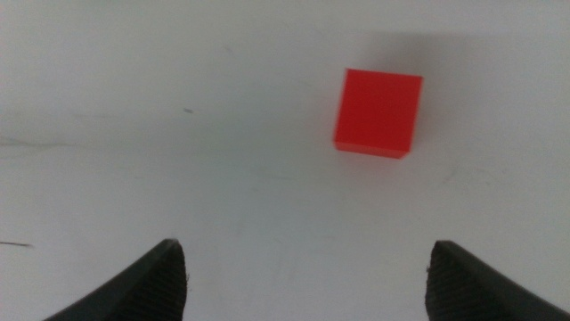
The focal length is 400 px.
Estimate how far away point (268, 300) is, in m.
0.31
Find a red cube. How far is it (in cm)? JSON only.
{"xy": [380, 94], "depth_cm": 25.8}
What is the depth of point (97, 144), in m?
0.33
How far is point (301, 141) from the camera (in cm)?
31.2
